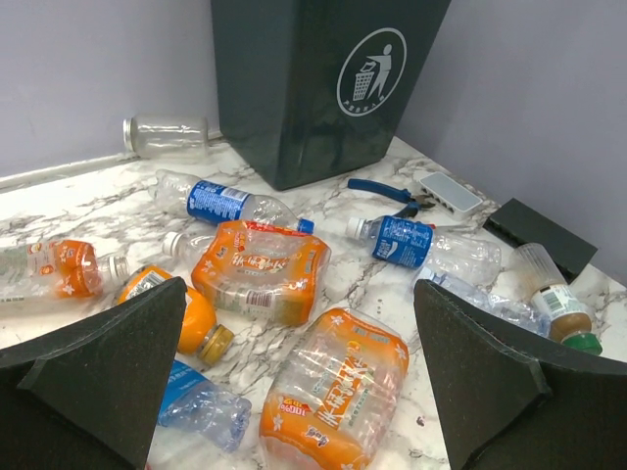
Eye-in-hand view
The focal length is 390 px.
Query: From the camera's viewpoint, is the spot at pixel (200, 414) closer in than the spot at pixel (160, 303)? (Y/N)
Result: N
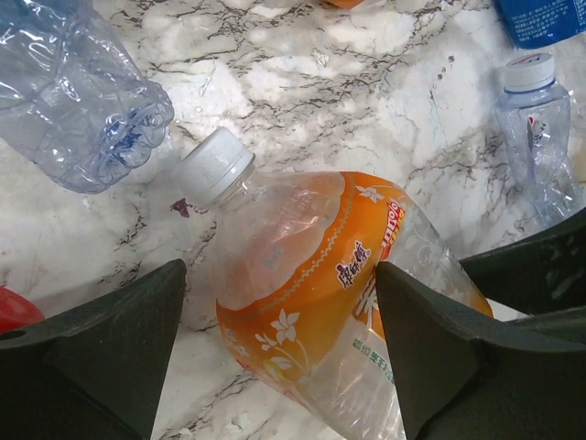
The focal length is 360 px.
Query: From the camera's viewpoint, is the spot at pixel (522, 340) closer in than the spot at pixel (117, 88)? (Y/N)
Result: Y
